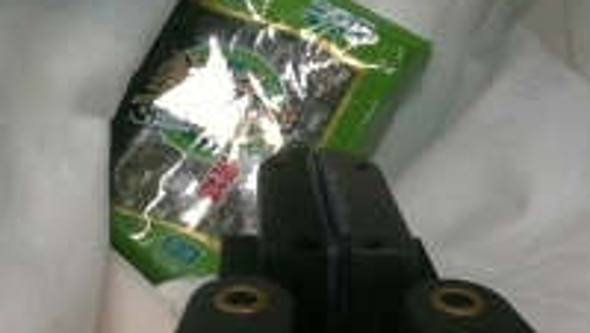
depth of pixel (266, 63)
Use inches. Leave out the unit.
9.8
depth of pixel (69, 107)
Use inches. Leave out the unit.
7.6
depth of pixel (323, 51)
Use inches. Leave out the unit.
9.9
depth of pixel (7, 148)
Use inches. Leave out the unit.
6.3
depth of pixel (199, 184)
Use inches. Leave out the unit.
8.7
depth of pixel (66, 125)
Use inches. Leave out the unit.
7.4
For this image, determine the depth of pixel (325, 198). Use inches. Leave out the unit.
3.8
